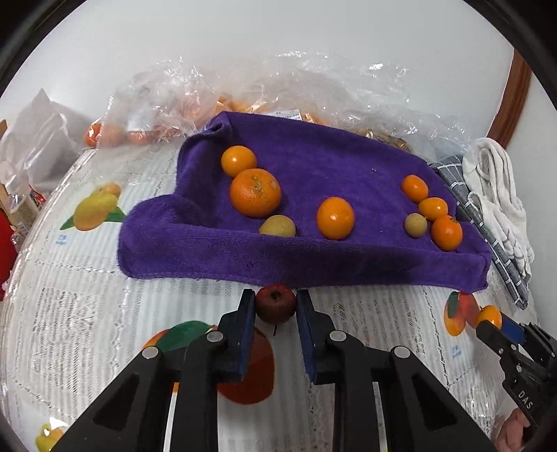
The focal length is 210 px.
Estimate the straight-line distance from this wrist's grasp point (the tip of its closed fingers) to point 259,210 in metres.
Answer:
0.066

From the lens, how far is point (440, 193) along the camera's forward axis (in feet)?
0.783

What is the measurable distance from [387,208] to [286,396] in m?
0.211

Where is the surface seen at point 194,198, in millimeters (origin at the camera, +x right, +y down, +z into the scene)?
(-58, -32, 145)

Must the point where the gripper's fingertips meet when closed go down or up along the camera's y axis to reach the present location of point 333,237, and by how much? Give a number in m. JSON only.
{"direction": "up", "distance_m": 0.038}

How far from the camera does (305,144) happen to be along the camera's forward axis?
0.859 feet

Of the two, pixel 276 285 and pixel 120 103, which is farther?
pixel 120 103

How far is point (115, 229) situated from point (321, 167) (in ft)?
0.751

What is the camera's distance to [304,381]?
0.108 meters

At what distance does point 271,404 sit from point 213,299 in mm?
76

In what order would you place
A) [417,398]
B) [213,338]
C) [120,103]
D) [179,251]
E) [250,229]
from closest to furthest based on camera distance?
[417,398] < [213,338] < [179,251] < [250,229] < [120,103]

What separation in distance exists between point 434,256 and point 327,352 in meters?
0.135

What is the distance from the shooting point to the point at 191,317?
12.1 centimetres

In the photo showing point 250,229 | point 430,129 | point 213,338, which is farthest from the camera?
point 430,129

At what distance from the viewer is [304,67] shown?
25.7 centimetres

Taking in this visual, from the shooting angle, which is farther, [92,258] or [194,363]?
[92,258]

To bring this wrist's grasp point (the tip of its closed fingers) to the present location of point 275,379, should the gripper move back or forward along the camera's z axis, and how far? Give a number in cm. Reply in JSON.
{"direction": "back", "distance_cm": 2.4}

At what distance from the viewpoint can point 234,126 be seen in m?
0.239

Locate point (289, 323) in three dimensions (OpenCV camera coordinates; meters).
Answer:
(0.009, 0.053, 0.130)

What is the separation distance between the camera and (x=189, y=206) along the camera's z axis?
0.131 meters

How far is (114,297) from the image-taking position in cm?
11.4

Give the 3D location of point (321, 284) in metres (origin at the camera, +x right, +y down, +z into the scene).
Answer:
(0.033, 0.031, 0.147)

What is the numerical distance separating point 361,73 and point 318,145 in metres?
0.162

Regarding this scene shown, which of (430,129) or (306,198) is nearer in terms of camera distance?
(306,198)

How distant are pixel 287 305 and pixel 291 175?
14.9 centimetres

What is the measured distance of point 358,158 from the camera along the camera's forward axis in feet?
0.895

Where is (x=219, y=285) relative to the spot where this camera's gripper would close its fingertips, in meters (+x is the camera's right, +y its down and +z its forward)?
(-0.037, -0.005, 0.007)
